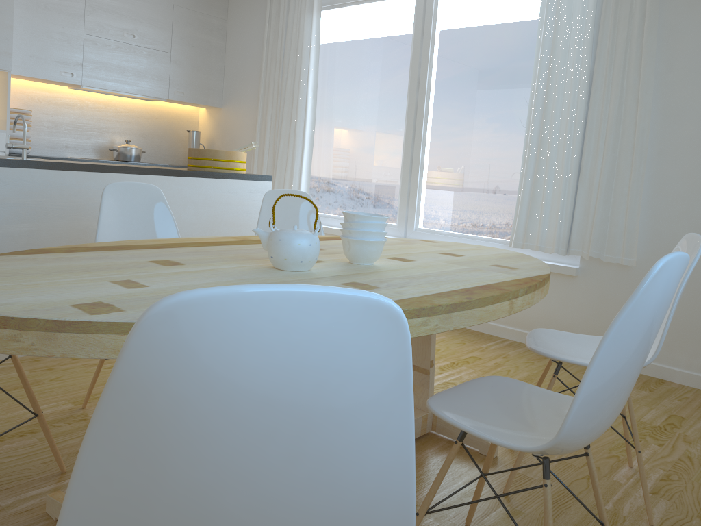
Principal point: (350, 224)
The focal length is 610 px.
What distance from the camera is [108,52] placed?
5.11 metres

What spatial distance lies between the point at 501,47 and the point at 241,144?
2.72 meters

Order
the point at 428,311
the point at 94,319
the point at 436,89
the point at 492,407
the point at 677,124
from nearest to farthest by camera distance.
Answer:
the point at 94,319 < the point at 428,311 < the point at 492,407 < the point at 677,124 < the point at 436,89

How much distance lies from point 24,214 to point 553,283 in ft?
9.82

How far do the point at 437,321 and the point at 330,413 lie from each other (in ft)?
2.60

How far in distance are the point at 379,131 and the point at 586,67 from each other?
5.66 ft

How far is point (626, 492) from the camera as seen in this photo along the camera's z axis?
81.4 inches

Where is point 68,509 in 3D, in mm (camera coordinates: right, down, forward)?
(-280, 282, 602)

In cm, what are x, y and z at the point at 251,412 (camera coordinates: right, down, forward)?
(-10, 18, 58)

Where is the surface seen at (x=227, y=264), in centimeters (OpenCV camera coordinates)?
(-35, 11, 171)

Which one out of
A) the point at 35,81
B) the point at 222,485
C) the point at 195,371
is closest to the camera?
the point at 195,371

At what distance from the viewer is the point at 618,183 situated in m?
3.46

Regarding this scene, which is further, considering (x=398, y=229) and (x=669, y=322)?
(x=398, y=229)

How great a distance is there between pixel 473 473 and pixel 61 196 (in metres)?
2.28

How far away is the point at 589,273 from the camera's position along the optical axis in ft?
12.0

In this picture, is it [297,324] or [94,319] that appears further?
[94,319]

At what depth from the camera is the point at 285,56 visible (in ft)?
17.3

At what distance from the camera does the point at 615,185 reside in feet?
11.4

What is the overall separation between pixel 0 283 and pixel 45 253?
410mm

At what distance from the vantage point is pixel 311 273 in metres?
1.66

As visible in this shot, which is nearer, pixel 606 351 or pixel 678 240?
pixel 606 351

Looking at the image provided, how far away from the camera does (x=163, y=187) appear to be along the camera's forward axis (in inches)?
134

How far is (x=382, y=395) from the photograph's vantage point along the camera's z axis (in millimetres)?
640
